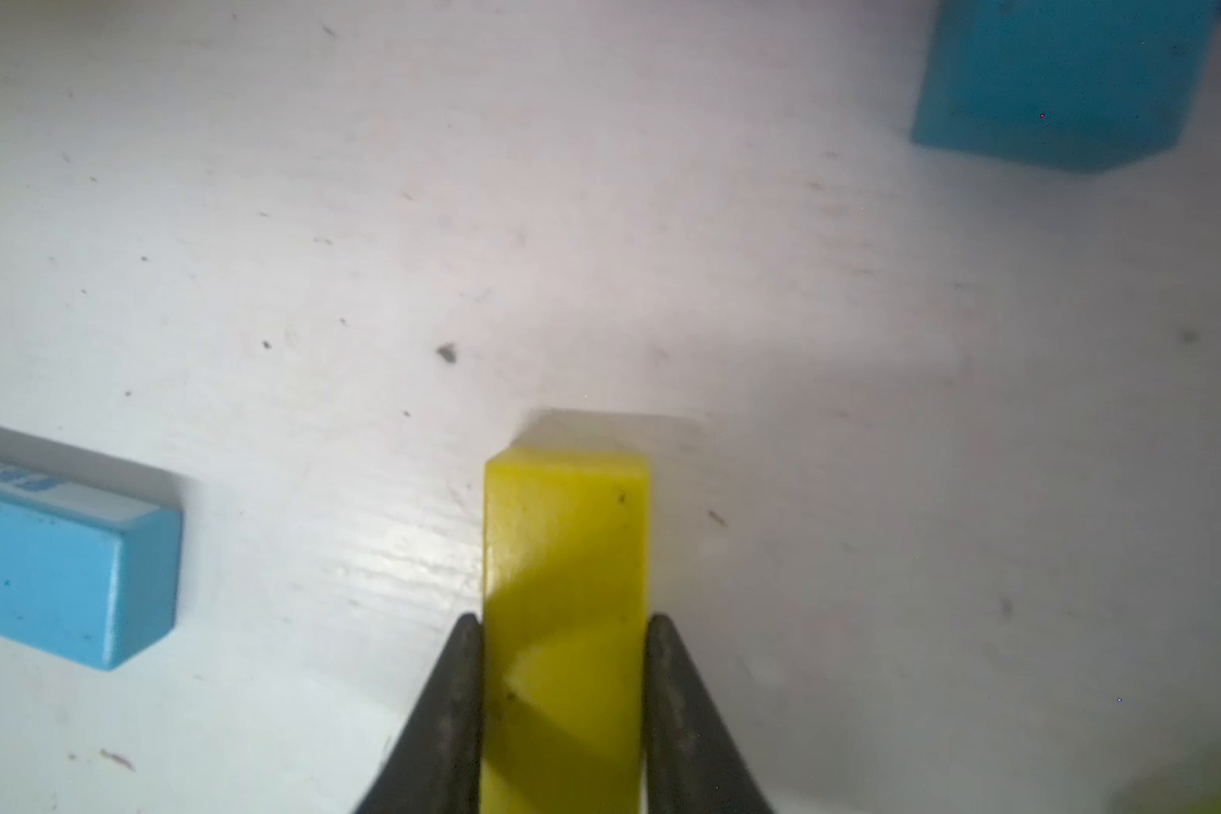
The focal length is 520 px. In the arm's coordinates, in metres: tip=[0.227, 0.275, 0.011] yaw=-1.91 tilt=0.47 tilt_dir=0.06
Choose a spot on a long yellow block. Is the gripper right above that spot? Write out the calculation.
Long yellow block: pixel (563, 500)
Spot straight below the gripper: (561, 644)
Offset right in the picture ≈ 0.003 m
Offset up in the picture ≈ 0.029 m
Picture right, in the arm's axes = (cos(yaw), sin(yaw)) = (cos(-1.91), sin(-1.91)) = (-0.333, -0.943)
Picture up, in the arm's axes = (-sin(yaw), cos(yaw)) = (0.943, -0.333)
Move = offset right * picture right + offset up * picture up = 0.003 * (-0.333, -0.943) + 0.029 * (0.943, -0.333) = (0.026, -0.012) m
Goal = tip + move = (0.227, 0.275) + (0.026, -0.012) = (0.253, 0.263) m
Length of the move = sqrt(0.026^2 + (-0.012)^2) = 0.029 m
Lined up (within 0.02 m)? 0.029 >= 0.02, so no
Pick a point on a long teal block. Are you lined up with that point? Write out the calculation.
Long teal block: pixel (29, 555)
Spot straight below the gripper: (561, 644)
Offset right in the picture ≈ -0.110 m
Offset up in the picture ≈ 0.009 m
Picture right, in the arm's axes = (cos(yaw), sin(yaw)) = (cos(-1.91), sin(-1.91)) = (-0.333, -0.943)
Picture up, in the arm's axes = (-sin(yaw), cos(yaw)) = (0.943, -0.333)
Move = offset right * picture right + offset up * picture up = -0.110 * (-0.333, -0.943) + 0.009 * (0.943, -0.333) = (0.045, 0.101) m
Goal = tip + move = (0.227, 0.275) + (0.045, 0.101) = (0.272, 0.376) m
Length of the move = sqrt(0.045^2 + 0.101^2) = 0.111 m
Lined up (within 0.02 m)? 0.111 >= 0.02, so no
